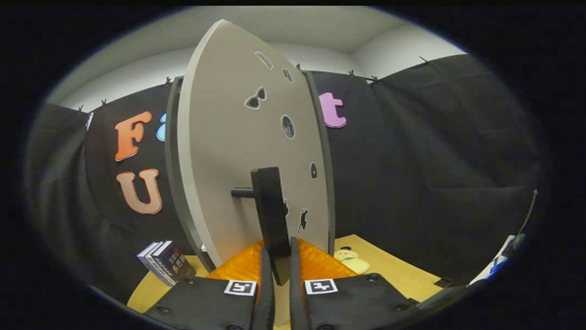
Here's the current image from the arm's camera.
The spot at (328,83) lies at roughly 1181 mm from the camera.
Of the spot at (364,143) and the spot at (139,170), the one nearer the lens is the spot at (139,170).
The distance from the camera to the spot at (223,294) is 55 mm.
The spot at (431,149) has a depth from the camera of 863 mm.
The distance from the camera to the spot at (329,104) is 1161 mm.
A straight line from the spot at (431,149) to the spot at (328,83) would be 873 mm long.
